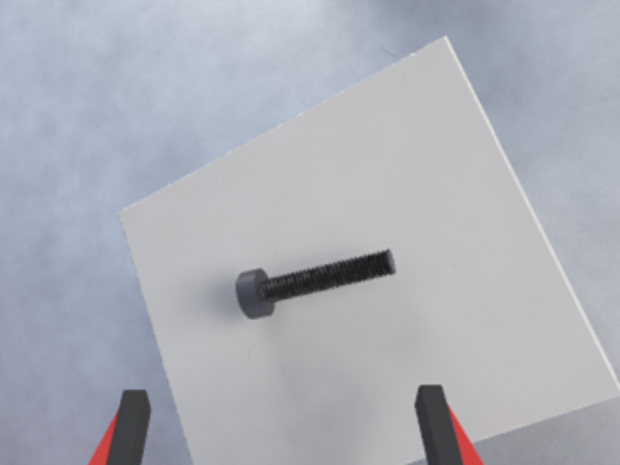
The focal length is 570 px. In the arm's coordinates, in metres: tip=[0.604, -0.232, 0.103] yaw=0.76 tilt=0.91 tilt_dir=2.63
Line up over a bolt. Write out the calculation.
Bolt: pixel (320, 278)
Where the gripper would land, going straight down: (320, 389)
Offset right in the picture ≈ 0.003 m
Offset up in the picture ≈ 0.033 m
Picture right, in the arm's axes = (cos(yaw), sin(yaw)) = (cos(0.76), sin(0.76)) = (0.725, 0.689)
Picture up, in the arm's axes = (-sin(yaw), cos(yaw)) = (-0.689, 0.725)
Move = offset right × picture right + offset up × picture up = 0.003 × (0.725, 0.689) + 0.033 × (-0.689, 0.725) = (-0.021, 0.026) m
Target = tip + move = (0.604, -0.232) + (-0.021, 0.026) = (0.583, -0.206) m
Length of the move = √((-0.021)² + 0.026²) = 0.033 m
Lined up already (within 0.02 m)? 0.033 ≥ 0.02, so no
